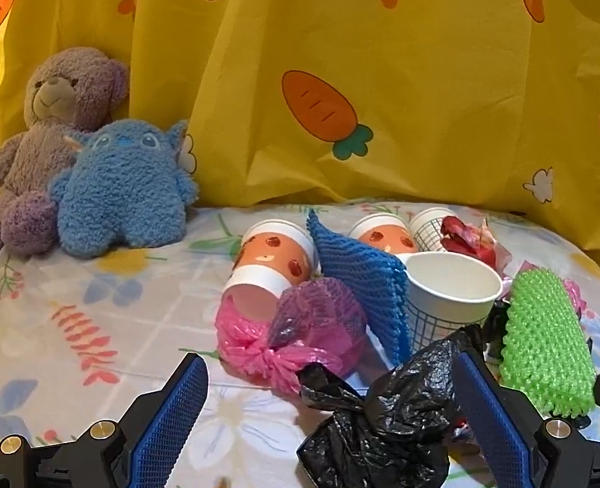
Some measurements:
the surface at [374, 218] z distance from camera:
33.4 centimetres
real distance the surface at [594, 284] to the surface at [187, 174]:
55.4 centimetres
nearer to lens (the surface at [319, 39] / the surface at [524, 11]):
The surface at [524, 11]
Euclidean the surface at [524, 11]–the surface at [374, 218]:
34.6 centimetres
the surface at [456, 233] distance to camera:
26.8 centimetres
